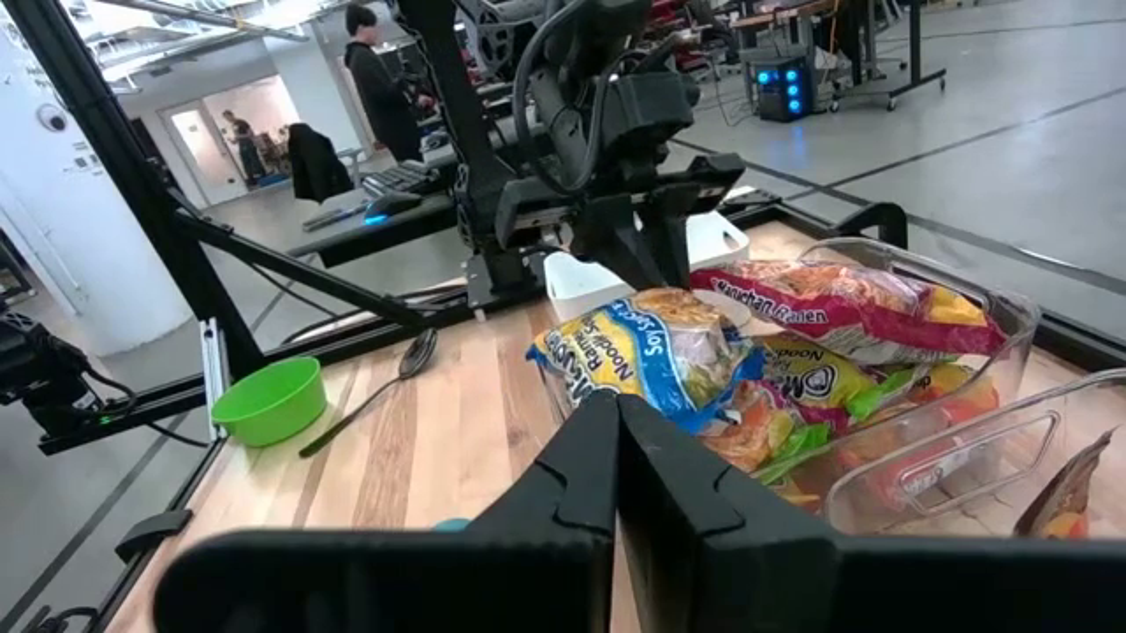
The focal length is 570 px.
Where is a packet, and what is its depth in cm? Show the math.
Location: (885, 317)
Edge pixels: (835, 351), (858, 266)
Apparent span = sqrt((858 - 835)^2 + (351 - 266)^2) = 88 px
True span: about 4.5 cm
Distance from the camera = focal length * true span / apparent span = 570 * 4.5 / 88 = 29.1 cm
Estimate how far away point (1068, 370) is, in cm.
39.1
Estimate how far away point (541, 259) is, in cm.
77.3
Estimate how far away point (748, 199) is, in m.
0.814
